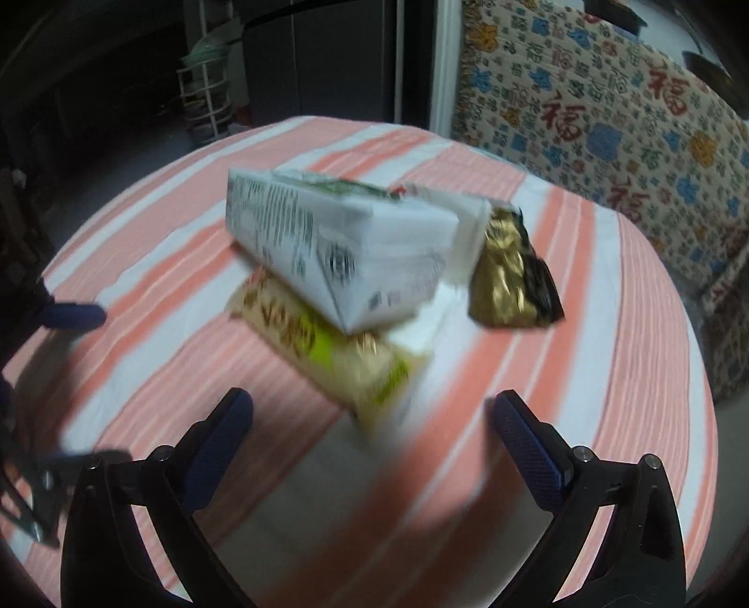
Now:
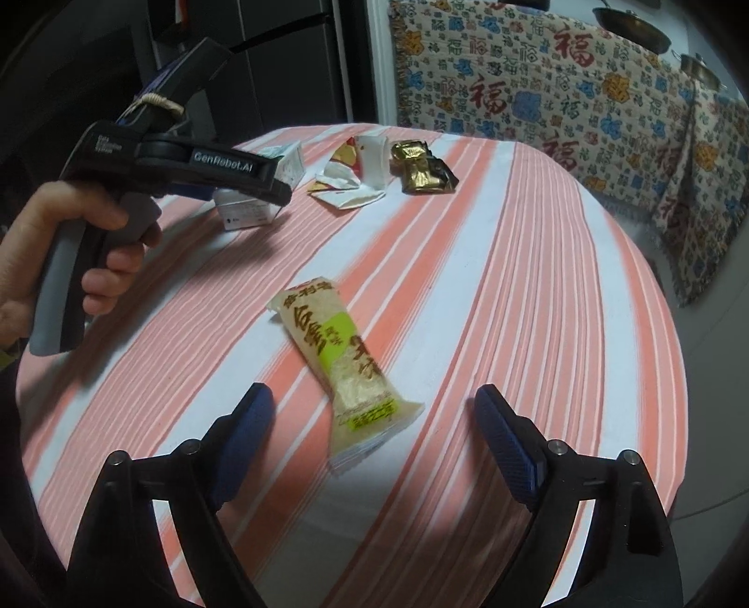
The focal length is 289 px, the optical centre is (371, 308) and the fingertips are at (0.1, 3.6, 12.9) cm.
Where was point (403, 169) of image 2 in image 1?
[476, 263]
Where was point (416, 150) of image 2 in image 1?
[506, 230]
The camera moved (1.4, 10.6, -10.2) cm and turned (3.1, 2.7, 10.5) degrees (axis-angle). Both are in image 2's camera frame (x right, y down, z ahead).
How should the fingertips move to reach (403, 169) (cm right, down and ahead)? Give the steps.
Match in image 1: (476, 263)
Lens distortion: too large to triangulate
Estimated depth ≈ 24.6 cm
Right of the camera ≈ 3.0 cm
Down from the camera ≈ -13.0 cm
From the fingertips = (right, down, depth) - fingertips = (3.0, -13.0, 24.6) - (0.1, 3.6, 12.9) = (2.9, -16.6, 11.7) cm
Is that point where the fingertips would close? no
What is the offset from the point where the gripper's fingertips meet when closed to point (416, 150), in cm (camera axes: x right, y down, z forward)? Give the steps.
Match in image 1: (506, 230)
Lens distortion: too large to triangulate
Estimated depth ≈ 24.6 cm
Right of the camera ≈ 4.3 cm
Down from the camera ≈ -15.2 cm
From the fingertips = (right, down, depth) - fingertips = (4.3, -15.2, 24.6) - (0.1, 3.6, 12.9) = (4.2, -18.8, 11.7) cm
Is that point where the fingertips would close? no
